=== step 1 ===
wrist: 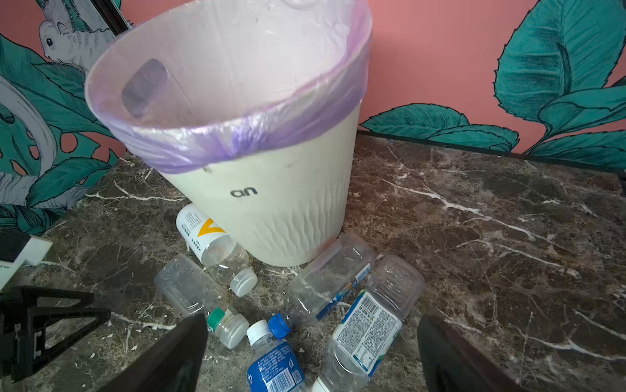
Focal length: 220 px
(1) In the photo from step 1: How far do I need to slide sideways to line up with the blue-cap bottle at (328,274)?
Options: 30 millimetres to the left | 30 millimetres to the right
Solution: 30 millimetres to the right
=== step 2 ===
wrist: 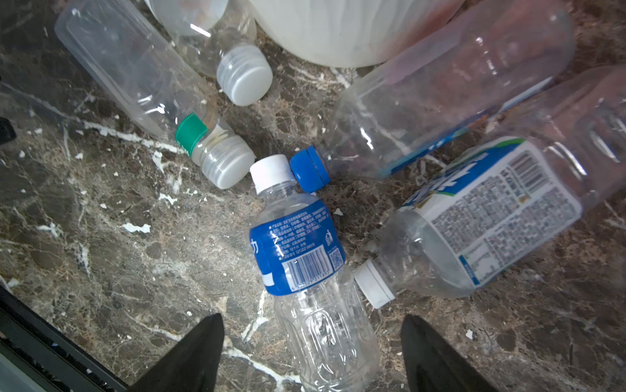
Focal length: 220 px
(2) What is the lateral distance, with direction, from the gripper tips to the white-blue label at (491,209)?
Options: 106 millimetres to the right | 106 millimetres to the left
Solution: 106 millimetres to the right
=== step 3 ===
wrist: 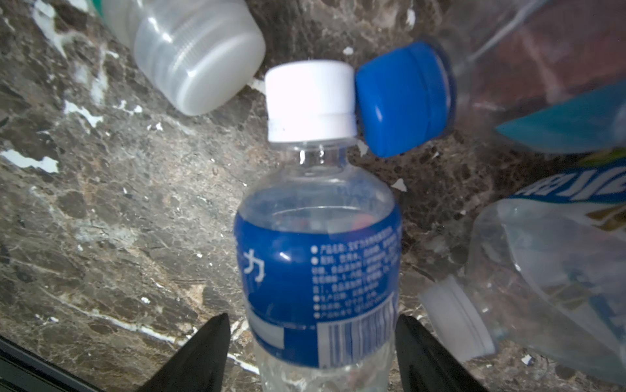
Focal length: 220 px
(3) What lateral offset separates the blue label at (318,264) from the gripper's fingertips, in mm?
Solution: 3 millimetres to the right.
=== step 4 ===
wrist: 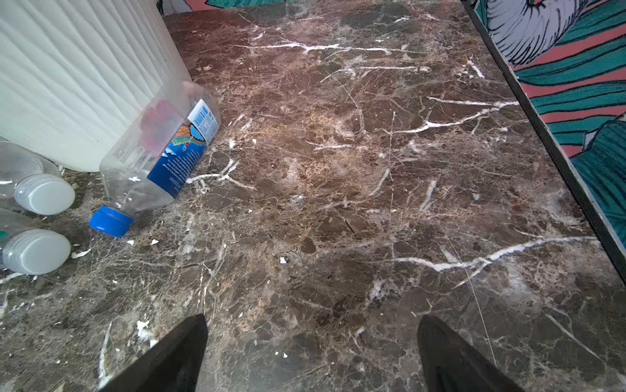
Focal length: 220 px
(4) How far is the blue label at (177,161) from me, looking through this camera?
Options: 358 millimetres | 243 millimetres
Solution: 243 millimetres
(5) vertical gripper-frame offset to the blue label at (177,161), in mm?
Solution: 17 millimetres up.
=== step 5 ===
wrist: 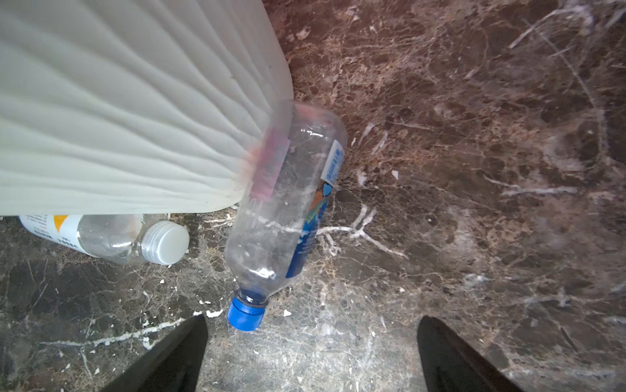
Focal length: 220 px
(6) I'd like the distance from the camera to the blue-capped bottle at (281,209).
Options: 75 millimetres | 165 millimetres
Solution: 165 millimetres
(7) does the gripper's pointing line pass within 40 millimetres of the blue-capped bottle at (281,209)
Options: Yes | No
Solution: Yes
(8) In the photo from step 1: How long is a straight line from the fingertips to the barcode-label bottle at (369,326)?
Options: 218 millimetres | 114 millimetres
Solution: 218 millimetres
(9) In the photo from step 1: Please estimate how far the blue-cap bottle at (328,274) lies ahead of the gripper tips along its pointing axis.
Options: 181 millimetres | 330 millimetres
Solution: 181 millimetres
